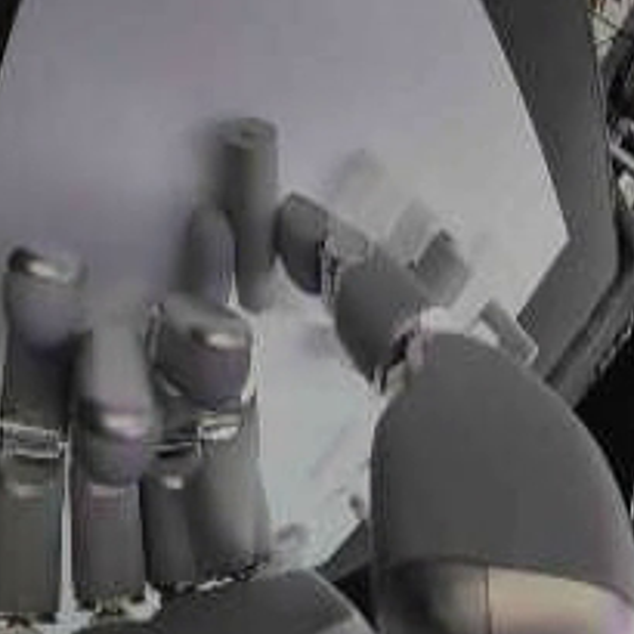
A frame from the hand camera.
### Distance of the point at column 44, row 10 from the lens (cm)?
The estimated depth of the point at column 44, row 10 from the camera is 6.7 centimeters.

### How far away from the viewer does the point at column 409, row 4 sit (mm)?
The z-distance from the camera to the point at column 409, row 4 is 118 millimeters.

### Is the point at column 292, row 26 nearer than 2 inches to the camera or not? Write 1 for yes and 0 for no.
0

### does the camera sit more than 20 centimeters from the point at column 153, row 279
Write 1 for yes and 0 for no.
0

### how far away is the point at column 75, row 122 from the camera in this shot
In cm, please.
Seen from the camera, the point at column 75, row 122 lies at a depth of 8.4 centimeters.

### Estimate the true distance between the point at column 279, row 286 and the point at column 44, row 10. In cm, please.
Going straight from the point at column 279, row 286 to the point at column 44, row 10 covers 10.6 centimeters.

